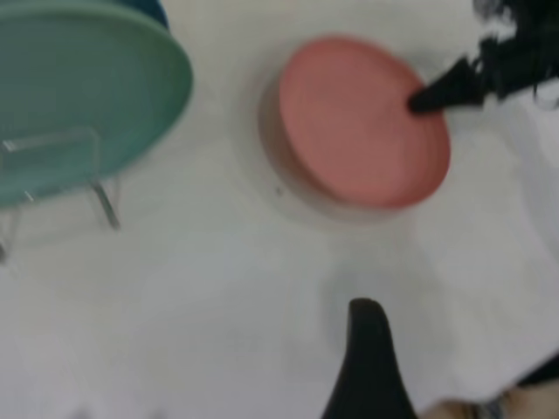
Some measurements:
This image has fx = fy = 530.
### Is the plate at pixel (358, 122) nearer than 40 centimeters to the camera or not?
Nope

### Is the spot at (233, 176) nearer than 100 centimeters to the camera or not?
Yep

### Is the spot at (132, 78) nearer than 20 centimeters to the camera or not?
Nope

